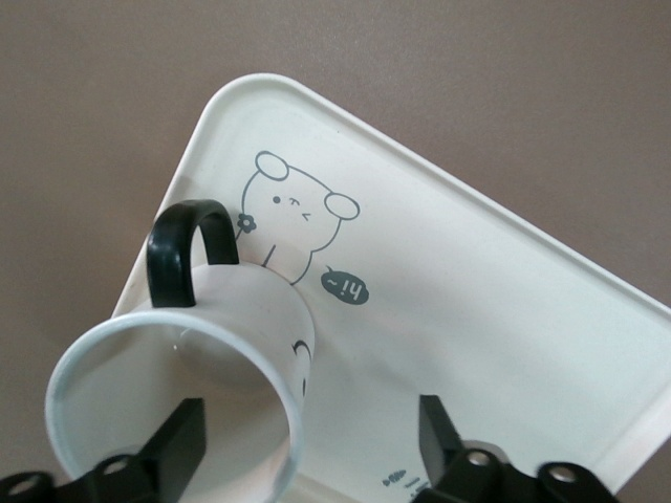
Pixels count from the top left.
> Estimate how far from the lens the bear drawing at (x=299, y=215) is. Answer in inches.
approx. 8.4 inches
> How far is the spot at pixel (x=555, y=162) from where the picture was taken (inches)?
approx. 7.9 inches
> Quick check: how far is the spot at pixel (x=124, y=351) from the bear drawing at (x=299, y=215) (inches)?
approx. 4.1 inches
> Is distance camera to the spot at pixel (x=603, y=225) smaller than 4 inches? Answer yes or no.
no
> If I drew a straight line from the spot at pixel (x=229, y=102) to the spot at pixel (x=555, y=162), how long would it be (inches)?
approx. 6.4 inches
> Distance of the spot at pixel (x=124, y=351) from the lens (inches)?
approx. 6.9 inches
